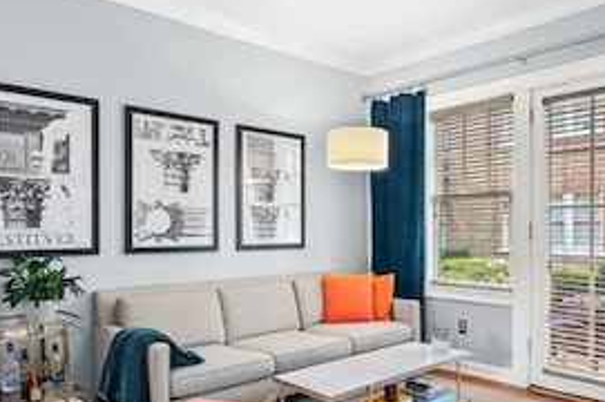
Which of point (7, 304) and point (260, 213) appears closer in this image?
point (7, 304)

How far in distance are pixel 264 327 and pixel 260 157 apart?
1.35 meters

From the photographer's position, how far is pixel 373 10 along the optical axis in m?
4.06

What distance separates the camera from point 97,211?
3.64 m

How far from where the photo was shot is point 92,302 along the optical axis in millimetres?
3613

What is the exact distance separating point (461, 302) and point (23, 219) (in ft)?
10.6

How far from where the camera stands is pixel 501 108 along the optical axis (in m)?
4.32

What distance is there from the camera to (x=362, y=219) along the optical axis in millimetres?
5289

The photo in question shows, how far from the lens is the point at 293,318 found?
14.0 feet

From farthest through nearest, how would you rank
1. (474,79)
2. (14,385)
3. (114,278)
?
(474,79), (114,278), (14,385)

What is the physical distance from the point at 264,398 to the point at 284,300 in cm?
117

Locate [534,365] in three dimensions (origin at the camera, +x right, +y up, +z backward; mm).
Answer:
(1735, -1225, -3922)

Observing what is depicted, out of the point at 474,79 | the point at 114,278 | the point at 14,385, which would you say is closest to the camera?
the point at 14,385

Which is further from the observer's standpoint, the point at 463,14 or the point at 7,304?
the point at 463,14

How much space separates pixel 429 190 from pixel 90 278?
278 centimetres

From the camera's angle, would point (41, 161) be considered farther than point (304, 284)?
No

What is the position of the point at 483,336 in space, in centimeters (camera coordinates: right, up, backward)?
(147, -109, -429)

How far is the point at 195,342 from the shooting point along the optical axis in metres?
3.65

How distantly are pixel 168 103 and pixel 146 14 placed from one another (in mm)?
601

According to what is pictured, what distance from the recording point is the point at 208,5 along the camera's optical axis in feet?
13.4

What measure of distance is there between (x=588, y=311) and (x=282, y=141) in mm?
2668

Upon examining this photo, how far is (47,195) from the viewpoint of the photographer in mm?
3455

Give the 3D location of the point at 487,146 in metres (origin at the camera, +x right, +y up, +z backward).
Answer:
(1.51, 0.43, -4.39)
